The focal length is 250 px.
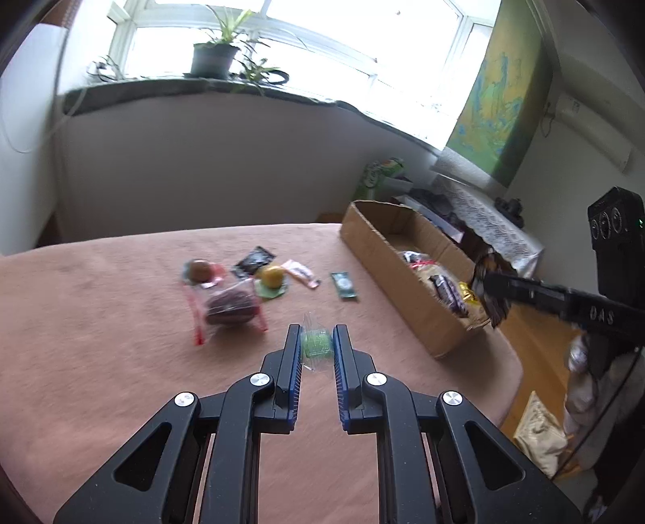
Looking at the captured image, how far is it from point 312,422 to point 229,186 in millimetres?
715

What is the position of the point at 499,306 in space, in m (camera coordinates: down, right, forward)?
(0.031, 0.147, 0.161)

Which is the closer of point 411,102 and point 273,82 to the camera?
point 273,82

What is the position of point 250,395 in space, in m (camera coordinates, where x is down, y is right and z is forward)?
(0.041, -0.022, 0.071)

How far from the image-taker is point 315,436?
6.48 inches

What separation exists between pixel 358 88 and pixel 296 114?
113.5 cm

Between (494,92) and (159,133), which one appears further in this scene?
(494,92)

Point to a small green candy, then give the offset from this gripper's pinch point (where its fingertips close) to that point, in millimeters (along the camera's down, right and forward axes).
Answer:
[317,344], offset (0, 0, -22)

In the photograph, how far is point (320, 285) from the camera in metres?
0.305

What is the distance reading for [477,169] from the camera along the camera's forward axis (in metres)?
1.286

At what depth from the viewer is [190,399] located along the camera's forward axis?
0.213ft

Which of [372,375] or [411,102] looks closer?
[372,375]

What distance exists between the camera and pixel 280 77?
3.177 ft

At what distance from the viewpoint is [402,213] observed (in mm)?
438

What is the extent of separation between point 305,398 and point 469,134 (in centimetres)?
144.0

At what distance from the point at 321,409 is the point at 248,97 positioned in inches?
28.01

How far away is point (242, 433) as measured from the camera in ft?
0.177

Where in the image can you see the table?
(101, 343)

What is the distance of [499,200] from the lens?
44.24 inches
